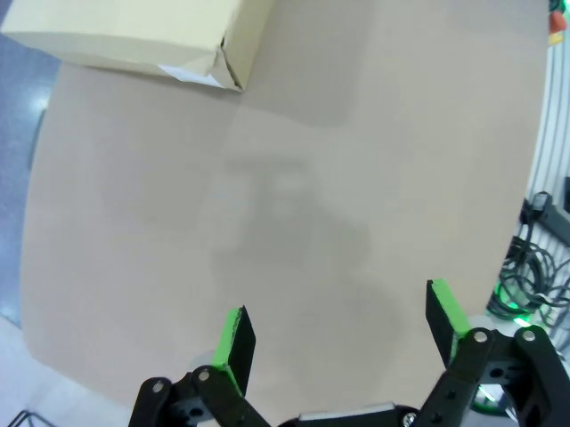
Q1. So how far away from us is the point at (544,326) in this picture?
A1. 437 millimetres.

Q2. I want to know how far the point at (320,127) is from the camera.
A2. 317 millimetres.

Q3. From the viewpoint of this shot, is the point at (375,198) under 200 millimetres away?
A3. No.

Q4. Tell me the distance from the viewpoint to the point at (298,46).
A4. 305 millimetres.

